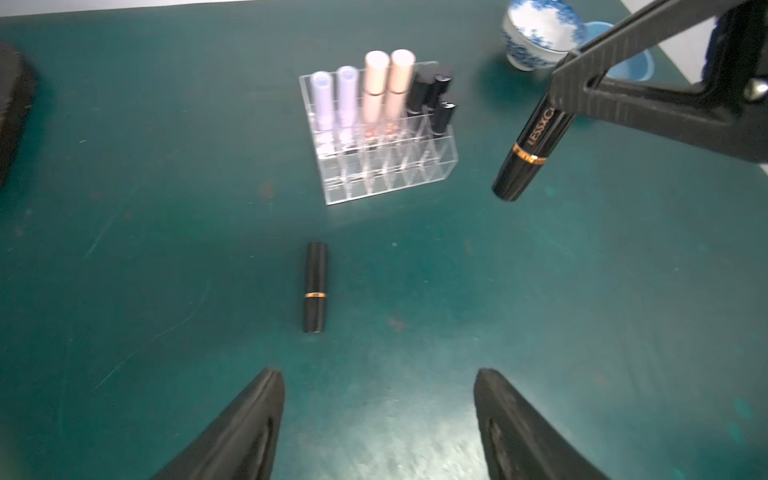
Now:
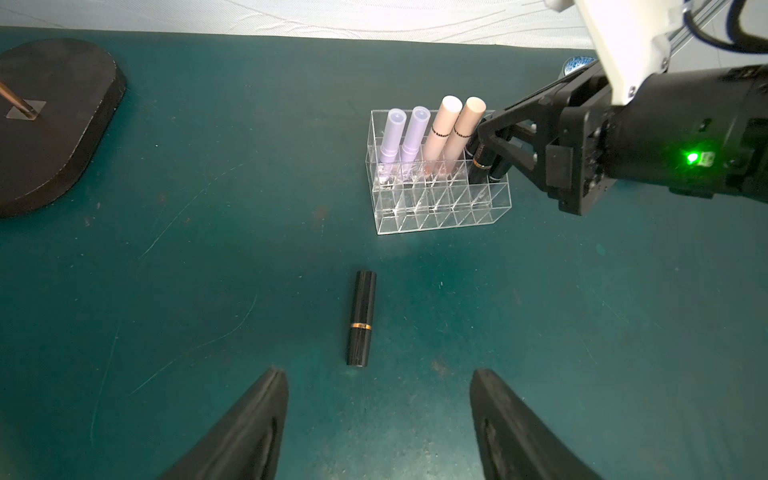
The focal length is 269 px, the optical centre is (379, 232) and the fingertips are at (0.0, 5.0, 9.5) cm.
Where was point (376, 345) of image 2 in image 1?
[333, 311]
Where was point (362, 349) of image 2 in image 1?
[317, 316]
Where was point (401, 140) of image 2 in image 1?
[335, 105]
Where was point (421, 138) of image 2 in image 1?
[354, 100]
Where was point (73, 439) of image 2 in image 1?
[43, 437]
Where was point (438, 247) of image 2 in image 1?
[390, 209]
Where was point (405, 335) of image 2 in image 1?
[360, 297]
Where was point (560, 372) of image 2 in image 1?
[510, 311]
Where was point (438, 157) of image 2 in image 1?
[378, 118]
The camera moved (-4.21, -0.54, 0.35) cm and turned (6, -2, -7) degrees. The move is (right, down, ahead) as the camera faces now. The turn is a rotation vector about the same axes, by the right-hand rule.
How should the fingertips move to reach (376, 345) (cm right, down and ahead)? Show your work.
Match in image 1: (333, 311)
Lens distortion: small
With the camera's turn undone = (333, 311) rotated by (-6, 2, 7) degrees = (330, 336)
Shift in x = 330 - 376 = -46 px
Pixels from centre = 330 - 379 = -49 px
Depth = (focal length * move right - pixels from centre * move ahead) / shift = (269 * (-4.21) - (-49) * 0.35) / (-46) = (-1132.49 - (-17.15)) / (-46) = -1115.34 / (-46) = 24.2 cm
Right of the camera ≈ -0.3 cm
Down from the camera ≈ 9.5 cm
From the fingertips = (right, down, depth) - fingertips = (-0.3, 9.5, 24.2) - (0.0, 5.0, 9.5) = (-0.3, 4.5, 14.7) cm
Between the fingers? no
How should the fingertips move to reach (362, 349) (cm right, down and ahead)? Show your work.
Match in image 1: (317, 316)
Lens distortion: small
With the camera's turn undone = (317, 316) rotated by (-6, 2, 7) degrees = (313, 339)
Shift in x = 313 - 362 = -49 px
Pixels from centre = 313 - 379 = -66 px
Depth = (focal length * move right - pixels from centre * move ahead) / shift = (269 * (-4.21) - (-66) * 0.35) / (-49) = (-1132.49 - (-23.1)) / (-49) = -1109.39 / (-49) = 22.6 cm
Right of the camera ≈ -1.5 cm
Down from the camera ≈ 9.2 cm
From the fingertips = (right, down, depth) - fingertips = (-1.5, 9.2, 22.6) - (0.0, 5.0, 9.5) = (-1.5, 4.2, 13.1) cm
Between the fingers? no
